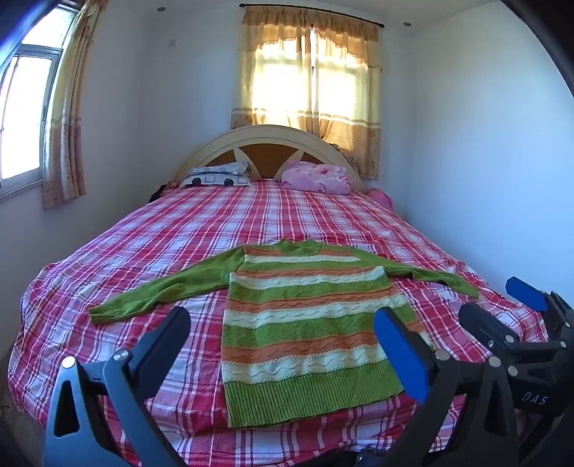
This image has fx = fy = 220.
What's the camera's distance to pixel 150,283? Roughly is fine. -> 46 cm
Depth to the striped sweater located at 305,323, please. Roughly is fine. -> 39 cm
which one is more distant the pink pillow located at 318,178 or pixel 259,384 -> the pink pillow located at 318,178
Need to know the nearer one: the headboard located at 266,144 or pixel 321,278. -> pixel 321,278
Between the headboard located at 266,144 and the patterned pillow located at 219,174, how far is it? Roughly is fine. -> 54 cm
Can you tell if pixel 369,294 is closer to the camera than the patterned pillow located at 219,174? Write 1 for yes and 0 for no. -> 1
